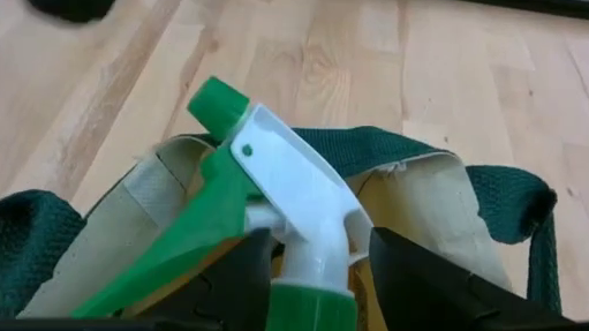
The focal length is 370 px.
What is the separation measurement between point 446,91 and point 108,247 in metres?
0.335

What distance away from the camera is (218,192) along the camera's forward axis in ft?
0.329

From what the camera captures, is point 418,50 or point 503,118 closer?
point 503,118

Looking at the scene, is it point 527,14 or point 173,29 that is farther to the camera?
point 527,14

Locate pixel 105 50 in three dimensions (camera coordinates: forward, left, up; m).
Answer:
(0.345, 0.176, 0.107)

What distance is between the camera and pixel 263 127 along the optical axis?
4.36 inches

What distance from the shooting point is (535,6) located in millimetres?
448

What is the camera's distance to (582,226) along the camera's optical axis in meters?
0.281

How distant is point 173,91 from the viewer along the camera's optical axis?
1.059 ft

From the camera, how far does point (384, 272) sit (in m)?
0.094

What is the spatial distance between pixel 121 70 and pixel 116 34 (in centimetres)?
5.5

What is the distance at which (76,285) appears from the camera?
0.088 m

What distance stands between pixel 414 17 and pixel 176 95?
27.5cm

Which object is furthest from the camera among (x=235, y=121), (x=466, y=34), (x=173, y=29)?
(x=466, y=34)

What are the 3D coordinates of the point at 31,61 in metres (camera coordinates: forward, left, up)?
(0.328, 0.235, 0.093)

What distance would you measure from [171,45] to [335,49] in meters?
0.160

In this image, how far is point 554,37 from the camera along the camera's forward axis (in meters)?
0.425

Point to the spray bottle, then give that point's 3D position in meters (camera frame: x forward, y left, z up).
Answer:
[281,223], at (0.108, 0.004, -0.017)
